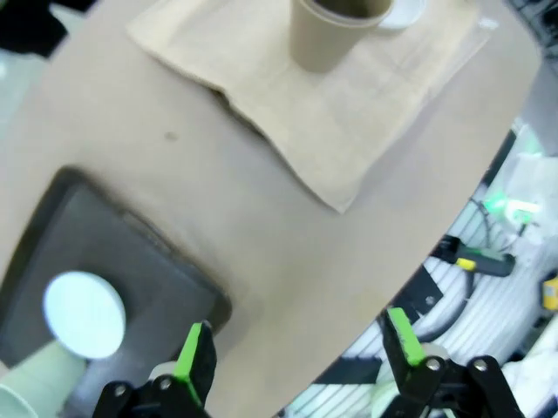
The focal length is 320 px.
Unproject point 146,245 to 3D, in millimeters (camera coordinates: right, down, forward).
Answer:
(-163, 39, 368)

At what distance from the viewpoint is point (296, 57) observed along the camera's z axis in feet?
1.105

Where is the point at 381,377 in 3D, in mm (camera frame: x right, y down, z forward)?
(212, 341, 574)

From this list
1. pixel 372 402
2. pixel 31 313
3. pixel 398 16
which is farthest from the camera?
pixel 372 402

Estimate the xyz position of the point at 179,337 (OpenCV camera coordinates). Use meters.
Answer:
(-0.132, 0.164, 0.383)

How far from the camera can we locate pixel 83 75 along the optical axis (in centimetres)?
34.0

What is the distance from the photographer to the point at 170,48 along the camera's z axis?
0.325 m

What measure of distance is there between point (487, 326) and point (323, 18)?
0.723 metres

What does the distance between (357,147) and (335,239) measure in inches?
4.60

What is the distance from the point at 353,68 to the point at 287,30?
0.095m

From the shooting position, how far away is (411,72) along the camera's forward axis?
362 millimetres

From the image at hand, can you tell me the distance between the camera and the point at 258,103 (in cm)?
35.0

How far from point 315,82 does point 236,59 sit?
9.9 centimetres

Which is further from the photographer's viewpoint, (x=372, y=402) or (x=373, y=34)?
(x=372, y=402)

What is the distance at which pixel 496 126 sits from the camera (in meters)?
0.397

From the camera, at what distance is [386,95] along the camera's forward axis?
36.4 centimetres

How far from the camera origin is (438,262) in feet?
1.830

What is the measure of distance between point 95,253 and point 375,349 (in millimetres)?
525

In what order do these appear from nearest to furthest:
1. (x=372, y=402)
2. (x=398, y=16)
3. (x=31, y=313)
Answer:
(x=398, y=16) < (x=31, y=313) < (x=372, y=402)

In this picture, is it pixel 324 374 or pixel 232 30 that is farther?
pixel 324 374

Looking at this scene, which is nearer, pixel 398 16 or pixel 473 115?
pixel 398 16

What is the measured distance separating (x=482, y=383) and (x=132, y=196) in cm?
38.7

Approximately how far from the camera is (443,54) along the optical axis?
353 millimetres
